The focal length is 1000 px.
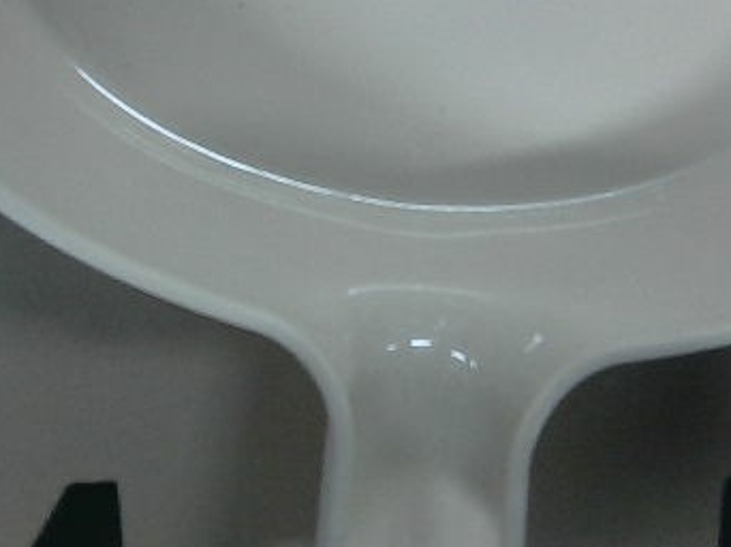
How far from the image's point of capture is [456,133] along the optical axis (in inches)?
8.03

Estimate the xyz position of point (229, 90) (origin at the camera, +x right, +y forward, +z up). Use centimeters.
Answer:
(-2.7, 20.0, 3.7)

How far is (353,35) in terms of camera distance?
0.653 feet

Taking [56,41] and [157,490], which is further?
[157,490]

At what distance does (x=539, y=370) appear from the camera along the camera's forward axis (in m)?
0.173

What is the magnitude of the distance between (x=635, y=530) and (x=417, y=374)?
88 mm

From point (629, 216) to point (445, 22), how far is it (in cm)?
5.4

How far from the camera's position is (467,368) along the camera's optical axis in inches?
6.72

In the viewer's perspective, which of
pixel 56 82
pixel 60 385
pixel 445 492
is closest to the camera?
pixel 445 492

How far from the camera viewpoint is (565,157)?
0.206 m

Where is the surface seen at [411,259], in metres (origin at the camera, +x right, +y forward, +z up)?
(0.009, 0.191, 0.003)

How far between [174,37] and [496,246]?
7.6 cm

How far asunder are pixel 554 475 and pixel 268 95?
104 millimetres

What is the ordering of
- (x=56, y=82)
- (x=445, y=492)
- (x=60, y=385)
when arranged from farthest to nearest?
(x=60, y=385), (x=56, y=82), (x=445, y=492)

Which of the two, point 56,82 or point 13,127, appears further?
point 56,82

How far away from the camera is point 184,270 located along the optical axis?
0.163 metres

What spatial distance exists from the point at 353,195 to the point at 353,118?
16 millimetres

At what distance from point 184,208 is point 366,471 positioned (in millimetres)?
62

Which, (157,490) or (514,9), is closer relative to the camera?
(514,9)

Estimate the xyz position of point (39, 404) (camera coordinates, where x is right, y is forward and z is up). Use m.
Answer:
(-0.070, 0.214, -0.028)

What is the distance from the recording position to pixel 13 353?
0.695ft

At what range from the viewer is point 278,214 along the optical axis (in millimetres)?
197

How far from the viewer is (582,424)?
0.724ft
